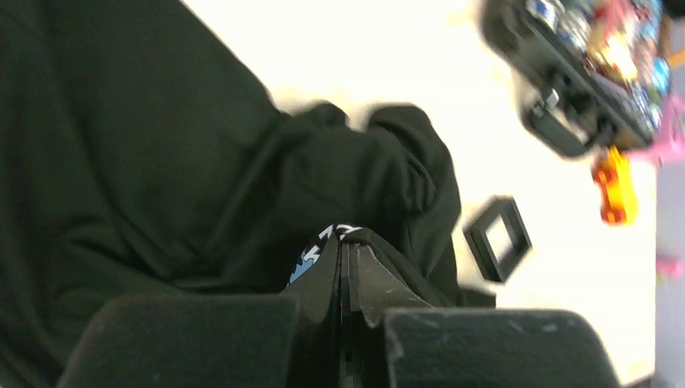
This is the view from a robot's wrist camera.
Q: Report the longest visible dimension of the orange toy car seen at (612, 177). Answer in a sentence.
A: I'd say 10.6 cm.
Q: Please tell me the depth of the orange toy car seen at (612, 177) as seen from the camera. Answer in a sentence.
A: I'd say 49.6 cm.
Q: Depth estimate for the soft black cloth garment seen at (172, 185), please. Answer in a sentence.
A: The camera is 19.5 cm from the soft black cloth garment seen at (172, 185).
